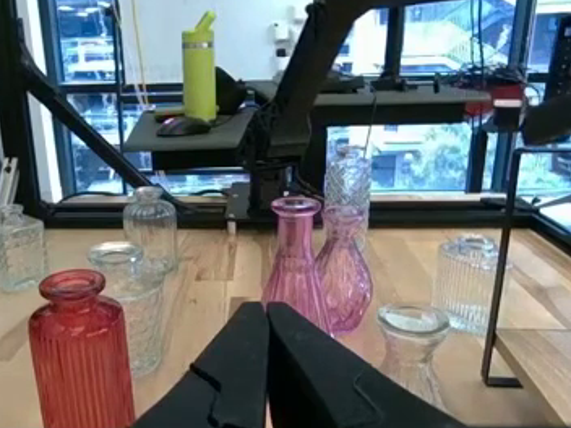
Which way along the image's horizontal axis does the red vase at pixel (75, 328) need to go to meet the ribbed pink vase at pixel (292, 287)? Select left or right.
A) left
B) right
B
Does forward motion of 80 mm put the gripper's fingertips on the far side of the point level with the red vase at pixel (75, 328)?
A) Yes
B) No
B
